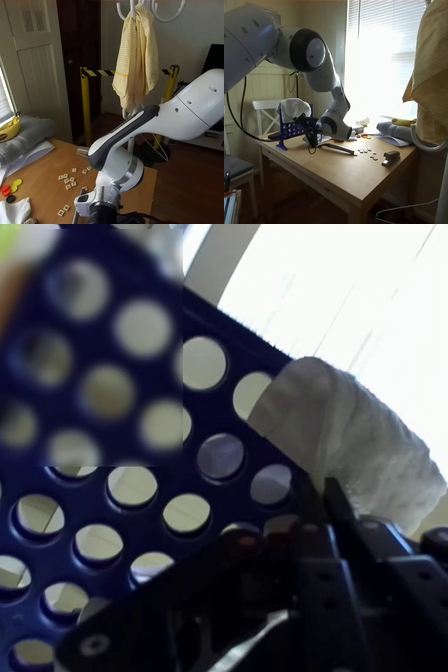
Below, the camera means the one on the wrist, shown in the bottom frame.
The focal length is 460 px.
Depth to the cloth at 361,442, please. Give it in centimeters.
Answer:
18.1 cm
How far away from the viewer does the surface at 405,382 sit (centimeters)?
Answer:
160.9 cm
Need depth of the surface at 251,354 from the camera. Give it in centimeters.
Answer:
21.8 cm
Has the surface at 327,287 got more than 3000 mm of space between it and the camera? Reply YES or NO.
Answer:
NO
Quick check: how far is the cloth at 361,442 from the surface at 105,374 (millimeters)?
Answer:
117 mm
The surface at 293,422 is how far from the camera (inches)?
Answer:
7.0 in
